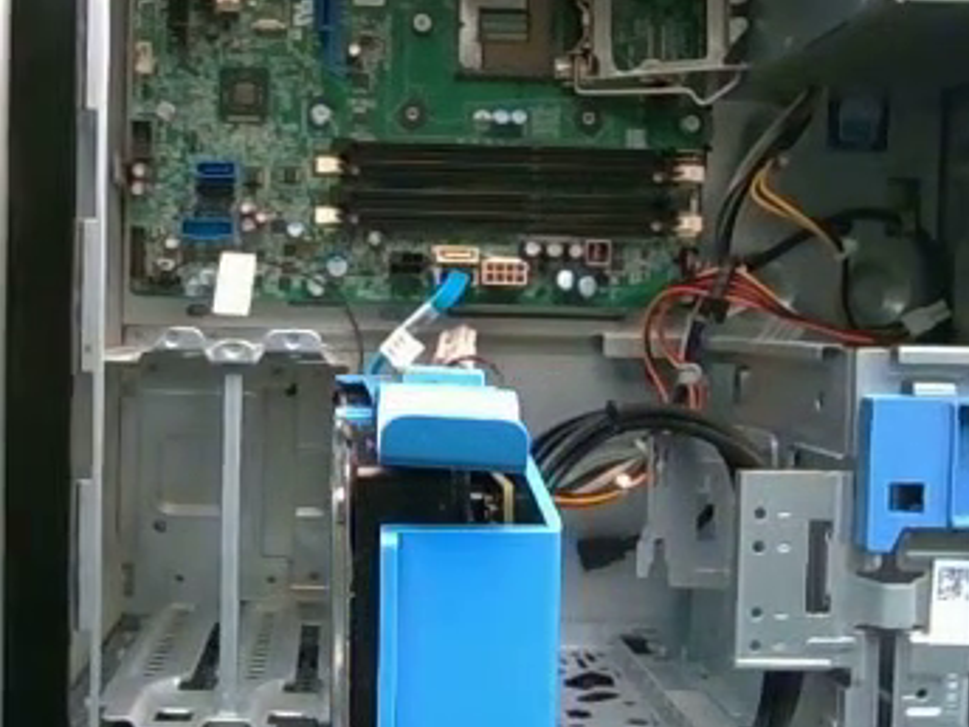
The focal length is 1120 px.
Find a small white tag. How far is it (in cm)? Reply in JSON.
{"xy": [956, 576], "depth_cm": 33.1}
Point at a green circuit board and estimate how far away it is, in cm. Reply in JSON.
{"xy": [398, 21], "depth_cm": 46.9}
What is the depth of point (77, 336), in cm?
32.0
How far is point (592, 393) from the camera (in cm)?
48.5
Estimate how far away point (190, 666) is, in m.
0.39
